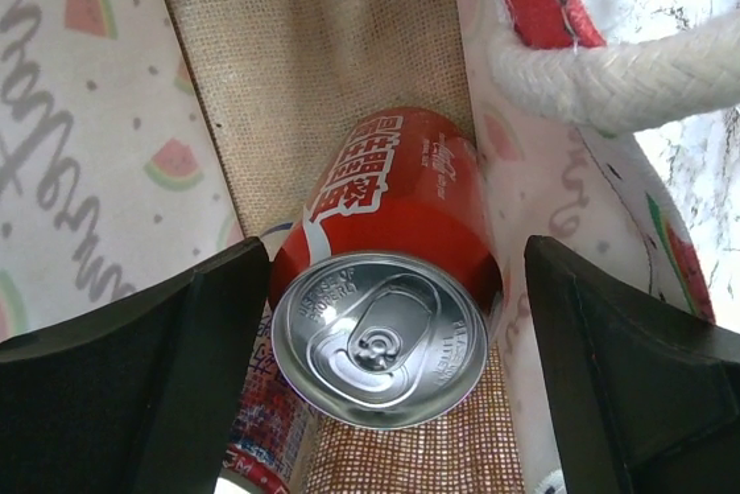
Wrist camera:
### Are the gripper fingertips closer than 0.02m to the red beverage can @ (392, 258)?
Nope.

